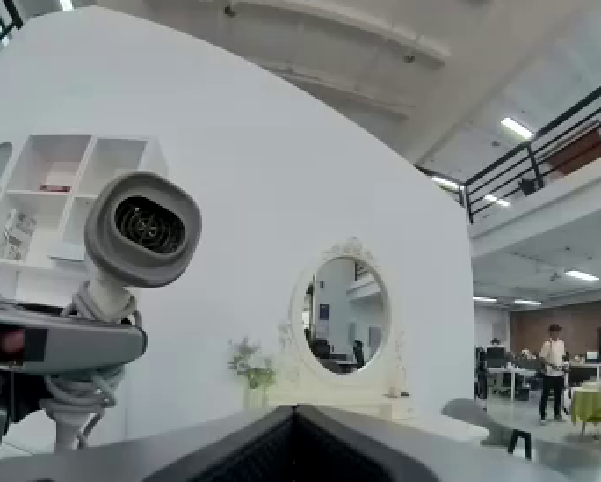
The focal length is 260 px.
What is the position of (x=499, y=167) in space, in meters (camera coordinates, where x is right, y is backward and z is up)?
(3.230, -3.751, 1.252)

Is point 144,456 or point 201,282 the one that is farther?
point 201,282

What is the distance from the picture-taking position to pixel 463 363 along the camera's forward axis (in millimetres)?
1325

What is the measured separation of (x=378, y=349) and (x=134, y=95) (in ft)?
6.732

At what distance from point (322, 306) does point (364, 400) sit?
0.485 meters

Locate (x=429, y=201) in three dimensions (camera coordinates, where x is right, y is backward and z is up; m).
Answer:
(0.826, -1.622, 0.264)

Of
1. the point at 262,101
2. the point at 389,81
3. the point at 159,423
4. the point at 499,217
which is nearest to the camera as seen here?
the point at 159,423

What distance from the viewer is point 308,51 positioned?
4.494 metres

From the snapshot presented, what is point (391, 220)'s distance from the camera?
1.473 metres

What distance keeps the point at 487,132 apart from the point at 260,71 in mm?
5132

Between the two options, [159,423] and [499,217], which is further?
[499,217]

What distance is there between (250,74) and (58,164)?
129.5 centimetres

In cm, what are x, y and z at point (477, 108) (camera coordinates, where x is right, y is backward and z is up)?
(307.6, -401.9, 238.8)

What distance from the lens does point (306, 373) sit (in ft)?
3.576

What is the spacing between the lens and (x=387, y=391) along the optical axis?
3.714ft

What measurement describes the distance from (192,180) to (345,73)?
482.0cm

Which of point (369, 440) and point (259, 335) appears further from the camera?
point (259, 335)

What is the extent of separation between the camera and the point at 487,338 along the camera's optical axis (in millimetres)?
4806

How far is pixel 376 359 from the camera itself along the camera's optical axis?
1.178m

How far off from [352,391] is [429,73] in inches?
222.11

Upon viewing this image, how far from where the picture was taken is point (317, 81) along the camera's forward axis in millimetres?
4855

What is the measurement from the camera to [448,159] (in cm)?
532.4

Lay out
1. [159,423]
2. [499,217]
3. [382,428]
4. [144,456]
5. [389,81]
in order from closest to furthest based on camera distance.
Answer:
[144,456]
[382,428]
[159,423]
[499,217]
[389,81]
